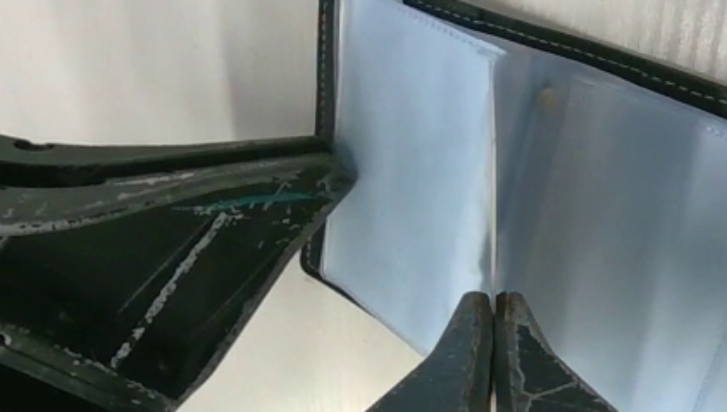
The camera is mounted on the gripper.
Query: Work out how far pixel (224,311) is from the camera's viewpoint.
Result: Approximately 218 mm.
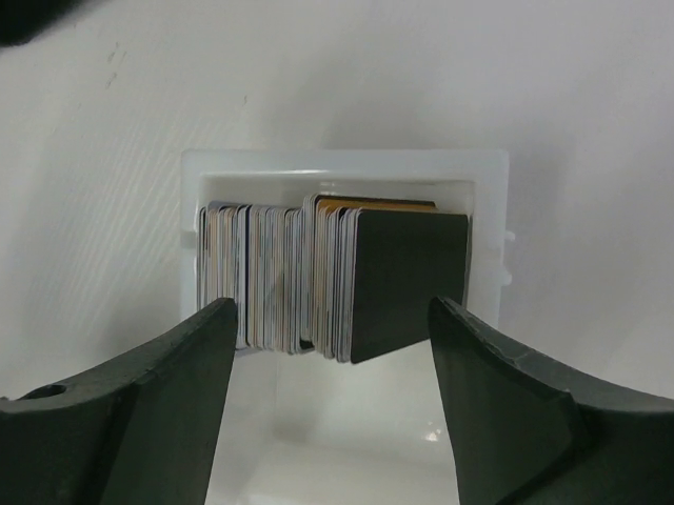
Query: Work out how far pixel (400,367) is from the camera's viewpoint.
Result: Approximately 239 mm.
